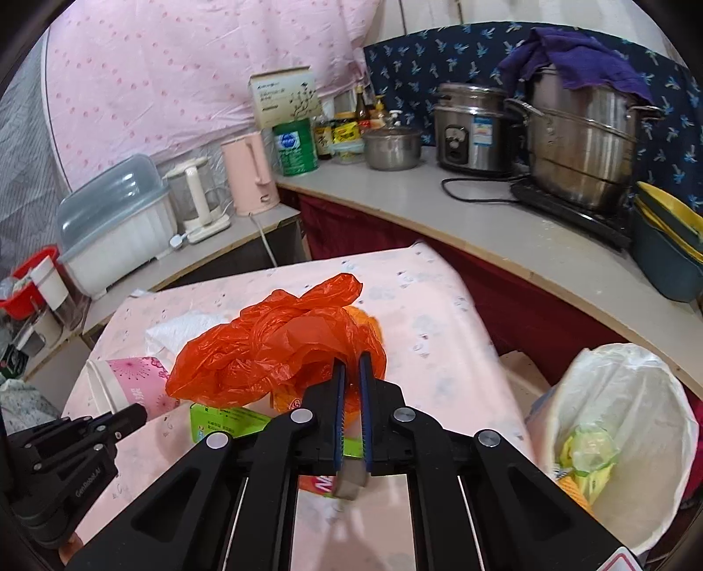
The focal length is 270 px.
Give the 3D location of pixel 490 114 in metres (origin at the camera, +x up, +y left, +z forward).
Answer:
(0.449, -0.340, 0.504)

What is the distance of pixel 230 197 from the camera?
862 mm

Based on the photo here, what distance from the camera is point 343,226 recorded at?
2.446ft

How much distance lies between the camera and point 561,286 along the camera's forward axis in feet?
0.921

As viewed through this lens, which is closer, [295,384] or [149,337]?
[295,384]

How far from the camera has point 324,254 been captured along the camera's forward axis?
2.954 feet

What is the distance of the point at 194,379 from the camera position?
0.461ft

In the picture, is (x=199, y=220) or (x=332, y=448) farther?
(x=199, y=220)

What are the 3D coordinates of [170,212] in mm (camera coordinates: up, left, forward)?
(232, 513, 613)

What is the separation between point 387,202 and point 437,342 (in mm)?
350

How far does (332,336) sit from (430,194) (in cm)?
50.8

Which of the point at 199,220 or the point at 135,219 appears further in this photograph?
the point at 199,220

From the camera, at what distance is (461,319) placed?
0.987 ft

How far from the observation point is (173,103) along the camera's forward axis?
56.5 centimetres

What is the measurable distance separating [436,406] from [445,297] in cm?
15.2

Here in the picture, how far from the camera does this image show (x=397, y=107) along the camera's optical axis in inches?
38.52

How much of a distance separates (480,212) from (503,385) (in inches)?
13.54

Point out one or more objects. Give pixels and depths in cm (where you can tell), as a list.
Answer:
- crumpled orange plastic bag (272, 346): 13.2 cm
- white plastic bag (625, 396)
- grey counter (483, 219): 43.4 cm
- pink kettle (250, 175): 68.3 cm
